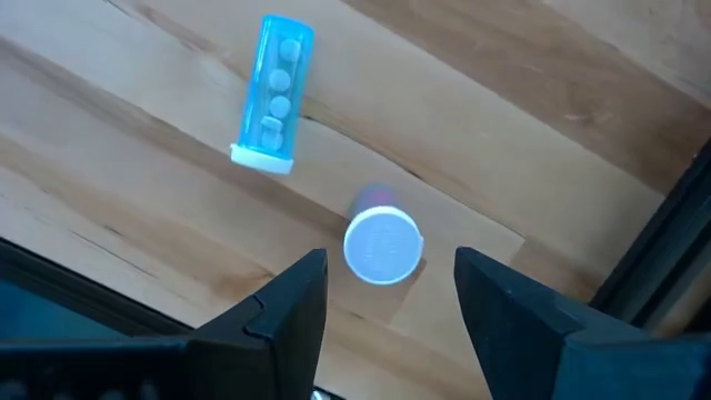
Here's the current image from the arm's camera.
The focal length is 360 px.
Please find the distance between the light blue bottle at (262, 149) and the gripper's fingertips. Reply in plain English.
The light blue bottle at (262, 149) lies roughly 87 mm from the fingertips.
